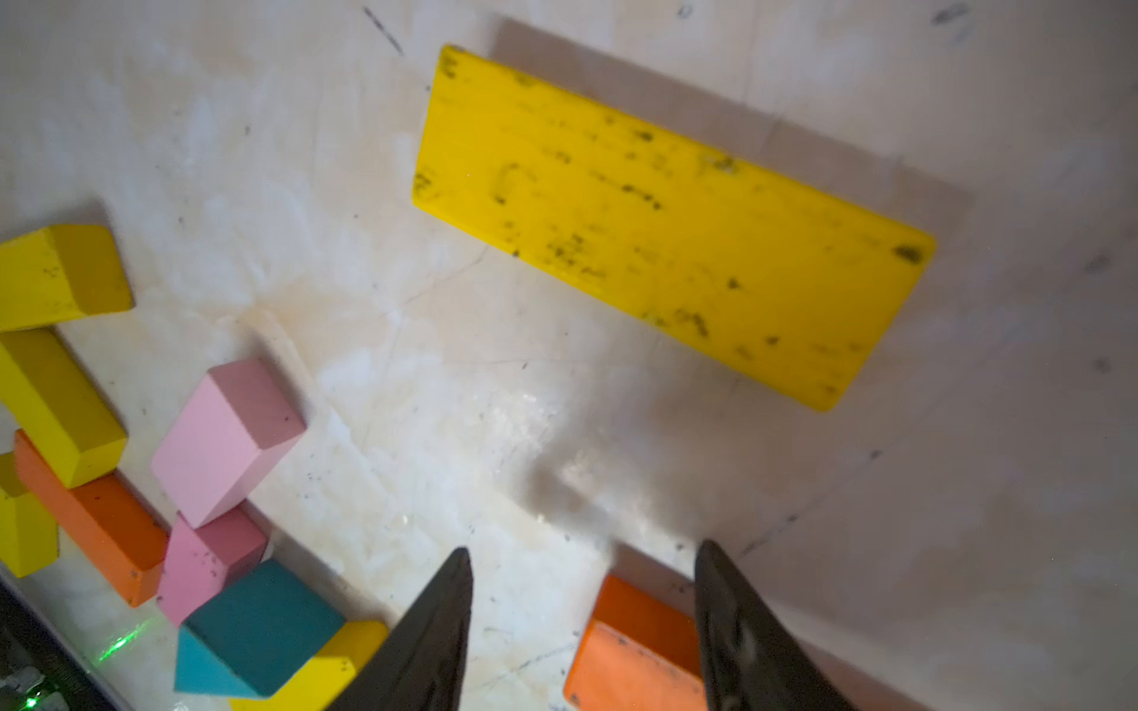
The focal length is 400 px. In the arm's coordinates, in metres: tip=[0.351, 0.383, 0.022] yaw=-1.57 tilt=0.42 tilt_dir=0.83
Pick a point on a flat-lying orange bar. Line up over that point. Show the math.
Flat-lying orange bar: pixel (635, 646)
Spot straight below the gripper: (587, 545)
Gap right in the image ≈ 0.015 m
Gap up in the image ≈ -0.013 m
Image right, in the arm's axes = (cos(yaw), sin(yaw)) = (cos(-1.57), sin(-1.57)) = (0.001, -1.000)
Image up, in the arm's axes = (-sin(yaw), cos(yaw)) = (1.000, 0.001)
Move = gap right · image right + gap up · image up = 0.015 · (0.001, -1.000) + (-0.013) · (1.000, 0.001) = (-0.013, -0.015) m
New position = tip + move = (0.351, 0.383) + (-0.013, -0.015) = (0.338, 0.368) m
Length of the move = √((-0.013)² + (-0.015)²) = 0.01985 m
Lined up to begin with (within 0.02 m)? 0.01985 < 0.02, so yes
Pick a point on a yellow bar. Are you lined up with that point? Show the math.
Yellow bar: pixel (671, 227)
Spot straight below the gripper: (587, 545)
Gap right in the image ≈ 0.020 m
Gap up in the image ≈ 0.075 m
Image right, in the arm's axes = (cos(yaw), sin(yaw)) = (cos(-1.57), sin(-1.57)) = (0.001, -1.000)
Image up, in the arm's axes = (-sin(yaw), cos(yaw)) = (1.000, 0.001)
Move = gap right · image right + gap up · image up = 0.020 · (0.001, -1.000) + 0.075 · (1.000, 0.001) = (0.075, -0.020) m
New position = tip + move = (0.351, 0.383) + (0.075, -0.020) = (0.426, 0.363) m
Length of the move = √(0.075² + (-0.020)²) = 0.078 m
Lined up (within 0.02 m)? 0.078 ≥ 0.02, so no
